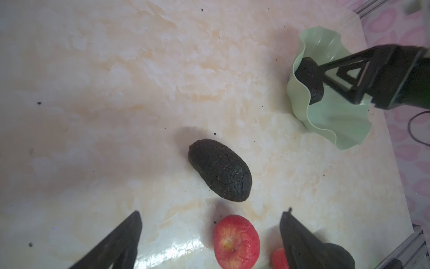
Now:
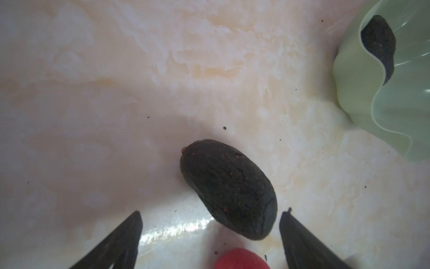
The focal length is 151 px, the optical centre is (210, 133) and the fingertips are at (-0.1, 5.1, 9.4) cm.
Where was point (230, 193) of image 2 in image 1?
[220, 167]
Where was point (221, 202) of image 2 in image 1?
[216, 174]
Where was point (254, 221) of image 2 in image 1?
[236, 184]
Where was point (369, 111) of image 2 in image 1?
[306, 117]
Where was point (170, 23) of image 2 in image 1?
[176, 69]
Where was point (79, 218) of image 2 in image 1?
[123, 195]
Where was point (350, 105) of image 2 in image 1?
[299, 114]
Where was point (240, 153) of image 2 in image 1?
[225, 146]
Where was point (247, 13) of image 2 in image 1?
[225, 59]
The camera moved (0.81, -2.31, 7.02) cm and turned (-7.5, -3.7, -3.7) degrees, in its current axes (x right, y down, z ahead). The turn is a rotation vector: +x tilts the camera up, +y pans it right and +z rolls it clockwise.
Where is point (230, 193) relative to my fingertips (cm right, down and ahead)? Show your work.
Match in image 1: (220, 167)
Lens distortion: small
With the camera's turn undone = (220, 167) rotated by (7.5, 3.7, 3.7) degrees = (228, 148)
Shift in y = 148 - 193 = -45 px
Pixels from centre = 148 - 133 = 15 px
Depth = (focal length * move down - pixels from centre * move ahead) / shift = (151 * (-2.31) - 15 * 7.02) / (-45) = (-348.81 - 105.3) / (-45) = -454.11 / (-45) = 10.1 cm
Right of the camera ~ 1.4 cm
Down from the camera ~ 3.7 cm
Offset = (right, down, depth) - fingertips = (1.4, 3.7, 10.1) - (-0.1, 5.1, 9.4) = (1.5, -1.4, 0.7) cm
Between the fingers? maybe
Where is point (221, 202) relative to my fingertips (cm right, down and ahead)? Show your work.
Match in image 1: (216, 174)
Lens distortion: small
With the camera's turn undone = (216, 174) rotated by (7.5, 3.7, 3.7) degrees = (224, 154)
Shift in y = 154 - 202 = -48 px
Pixels from centre = 154 - 133 = 21 px
Depth = (focal length * move down - pixels from centre * move ahead) / shift = (151 * (-2.31) - 21 * 7.02) / (-48) = (-348.81 - 147.42) / (-48) = -496.23 / (-48) = 10.3 cm
Right of the camera ~ 0.8 cm
Down from the camera ~ 4.4 cm
Offset = (right, down, depth) - fingertips = (0.8, 4.4, 10.3) - (-0.1, 5.1, 9.4) = (0.9, -0.7, 0.9) cm
Between the fingers? maybe
